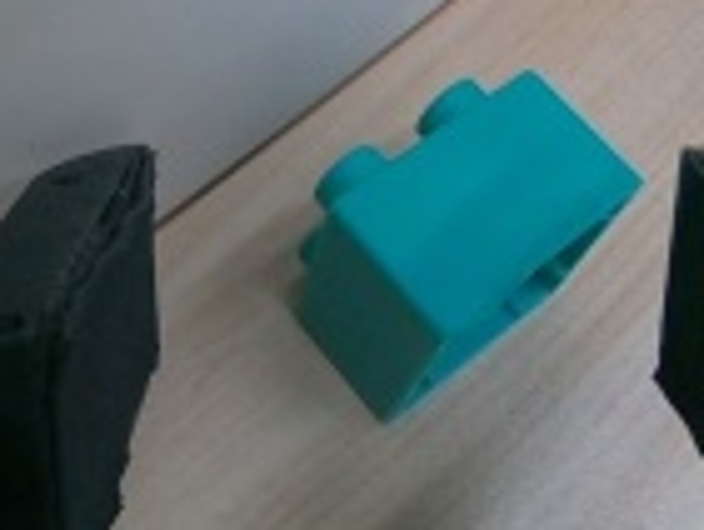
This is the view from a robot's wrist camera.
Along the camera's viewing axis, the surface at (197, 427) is 13 cm out.
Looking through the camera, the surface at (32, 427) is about 7 cm away.
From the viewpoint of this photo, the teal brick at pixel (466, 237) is 12 cm away.
